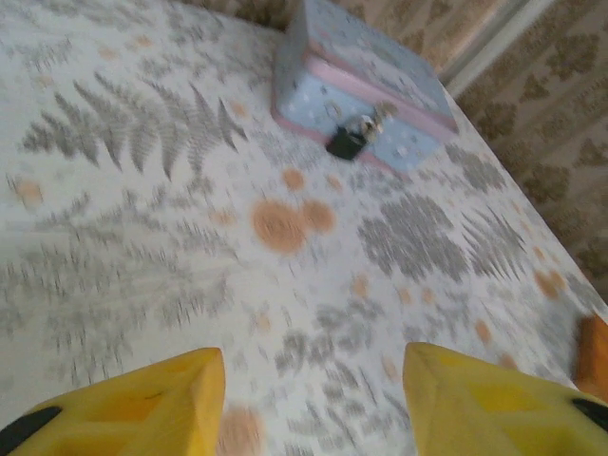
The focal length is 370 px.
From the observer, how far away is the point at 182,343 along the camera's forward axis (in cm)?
19.7

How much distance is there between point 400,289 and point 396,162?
14.8 cm

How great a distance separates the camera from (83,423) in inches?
2.38

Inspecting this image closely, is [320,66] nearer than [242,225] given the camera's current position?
No

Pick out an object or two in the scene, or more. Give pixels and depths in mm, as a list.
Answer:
- pale blue tin (380,77): 338 mm
- black padlock (347,142): 353 mm

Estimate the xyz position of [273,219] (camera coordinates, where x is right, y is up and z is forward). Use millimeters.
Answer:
(-26, 7, 278)

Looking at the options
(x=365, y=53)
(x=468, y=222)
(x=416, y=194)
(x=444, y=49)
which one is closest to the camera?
(x=365, y=53)

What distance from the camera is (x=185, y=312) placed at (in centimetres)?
20.7

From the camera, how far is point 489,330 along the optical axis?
34.3cm

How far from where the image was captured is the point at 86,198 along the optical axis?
213 mm

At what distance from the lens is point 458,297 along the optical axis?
1.132 feet

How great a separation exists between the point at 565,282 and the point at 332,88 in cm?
40.8

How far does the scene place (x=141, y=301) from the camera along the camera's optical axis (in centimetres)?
19.7

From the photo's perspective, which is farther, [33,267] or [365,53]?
[365,53]

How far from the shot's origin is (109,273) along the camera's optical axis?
0.197m

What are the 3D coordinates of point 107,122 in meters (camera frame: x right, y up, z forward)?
(-0.135, 0.072, 0.249)

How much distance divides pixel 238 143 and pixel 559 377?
37.6 cm

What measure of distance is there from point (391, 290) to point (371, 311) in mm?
34
